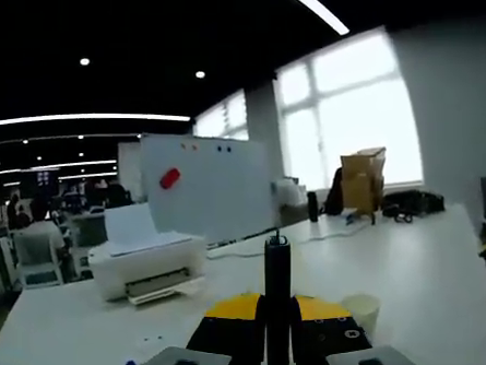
**Question:** If my eyes are on the white printer and I'm where the camera is, should I glance right or left to spot the pale paper cup?
**Answer:** Right.

**Question:** The pale paper cup would linger in the frame longest under a pan in which direction, left or right?
**Answer:** Right.

**Question:** Moving at the same steady speed straight from the camera, which could the gripper reach first, the pale paper cup or the white printer?
**Answer:** The pale paper cup.

